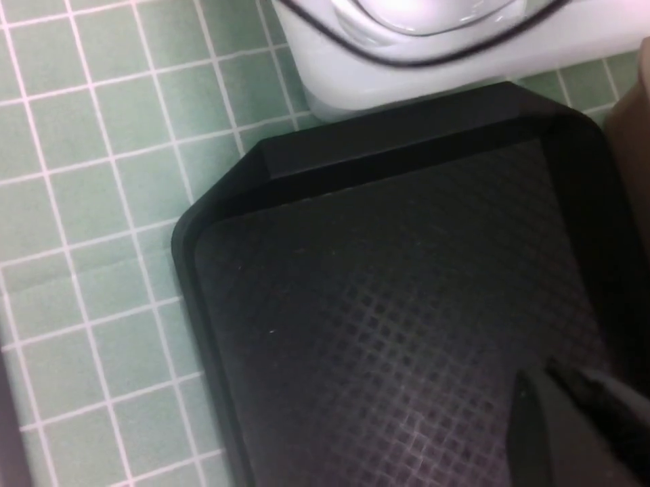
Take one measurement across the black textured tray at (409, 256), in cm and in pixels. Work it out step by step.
Physical size ≈ 30.0 cm
Edges: (203, 360), (638, 245)
Size in the image = √((638 - 203)² + (360 - 245)²) = 450 px
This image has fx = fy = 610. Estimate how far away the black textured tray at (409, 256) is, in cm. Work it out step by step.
Depth = focal length · physical size / size in the image = 610 · 30.0 / 450 = 40.7 cm
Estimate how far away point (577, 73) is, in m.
0.454
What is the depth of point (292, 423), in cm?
38.2
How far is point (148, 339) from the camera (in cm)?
37.7
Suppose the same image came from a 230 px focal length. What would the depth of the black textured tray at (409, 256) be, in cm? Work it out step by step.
Depth = focal length · physical size / size in the image = 230 · 30.0 / 450 = 15.3 cm
